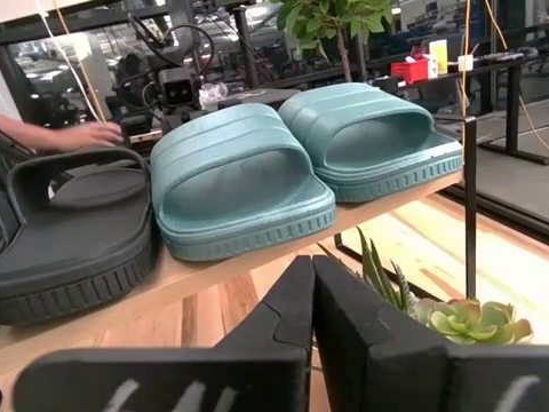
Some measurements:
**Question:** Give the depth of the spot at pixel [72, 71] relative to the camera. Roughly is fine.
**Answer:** ~330 cm.

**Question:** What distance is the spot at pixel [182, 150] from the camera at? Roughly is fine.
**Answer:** ~23 cm.

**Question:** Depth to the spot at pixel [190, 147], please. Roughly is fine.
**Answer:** ~23 cm.

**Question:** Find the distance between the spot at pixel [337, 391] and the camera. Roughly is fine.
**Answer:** ~7 cm.

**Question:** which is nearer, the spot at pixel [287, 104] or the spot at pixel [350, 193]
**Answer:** The spot at pixel [350, 193].

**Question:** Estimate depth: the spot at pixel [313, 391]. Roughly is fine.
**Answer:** ~29 cm.

